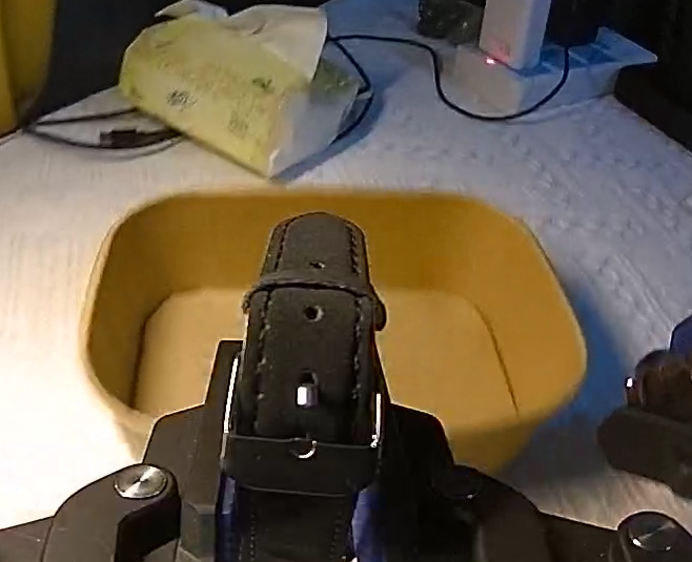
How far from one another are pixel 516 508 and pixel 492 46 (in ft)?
1.40

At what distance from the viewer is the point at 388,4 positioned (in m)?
0.58

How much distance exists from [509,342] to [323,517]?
0.19m

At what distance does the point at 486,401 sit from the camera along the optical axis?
10.00 inches

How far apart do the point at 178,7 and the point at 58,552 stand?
0.35 meters

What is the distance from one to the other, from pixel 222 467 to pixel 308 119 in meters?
0.29

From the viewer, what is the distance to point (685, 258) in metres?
0.34

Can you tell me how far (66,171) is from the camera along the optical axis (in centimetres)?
34.4

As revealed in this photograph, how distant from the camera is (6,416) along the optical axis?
0.733ft

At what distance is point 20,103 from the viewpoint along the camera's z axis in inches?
14.78

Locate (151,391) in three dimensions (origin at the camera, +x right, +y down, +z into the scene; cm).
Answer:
(-7.3, 4.3, 23.7)

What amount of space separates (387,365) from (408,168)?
153 mm

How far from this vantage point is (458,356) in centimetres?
27.0

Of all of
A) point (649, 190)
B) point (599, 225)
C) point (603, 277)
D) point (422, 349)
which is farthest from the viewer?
point (649, 190)

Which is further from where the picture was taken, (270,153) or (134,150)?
(134,150)

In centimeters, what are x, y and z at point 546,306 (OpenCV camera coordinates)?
(7.4, 1.1, 23.3)

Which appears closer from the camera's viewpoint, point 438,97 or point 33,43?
point 33,43

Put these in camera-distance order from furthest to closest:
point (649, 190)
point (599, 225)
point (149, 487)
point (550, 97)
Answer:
point (550, 97) → point (649, 190) → point (599, 225) → point (149, 487)

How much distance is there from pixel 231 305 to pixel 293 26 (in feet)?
0.55

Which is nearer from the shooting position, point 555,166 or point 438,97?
point 555,166

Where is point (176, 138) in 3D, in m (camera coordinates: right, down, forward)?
(-0.103, -0.086, 0.377)

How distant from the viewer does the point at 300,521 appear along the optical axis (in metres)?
0.08

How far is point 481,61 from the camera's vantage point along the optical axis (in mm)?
445
